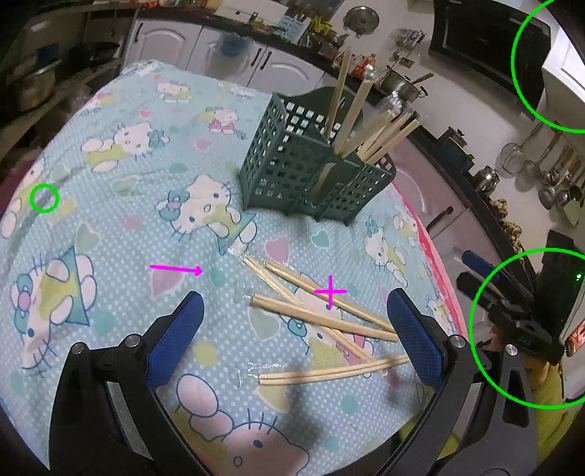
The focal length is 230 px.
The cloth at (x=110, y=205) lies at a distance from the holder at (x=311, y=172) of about 21.8 cm.
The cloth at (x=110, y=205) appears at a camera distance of 16.6 cm.
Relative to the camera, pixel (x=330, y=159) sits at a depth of 23.4 cm.
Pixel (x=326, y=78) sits 116.7 cm from the camera.
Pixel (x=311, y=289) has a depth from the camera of 22.7 cm.
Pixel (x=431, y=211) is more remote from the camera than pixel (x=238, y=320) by 43.5 cm.
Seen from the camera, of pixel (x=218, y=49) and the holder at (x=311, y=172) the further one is pixel (x=218, y=49).
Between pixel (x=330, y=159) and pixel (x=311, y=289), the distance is 13.9 cm.
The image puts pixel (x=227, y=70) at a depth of 104.4 cm.
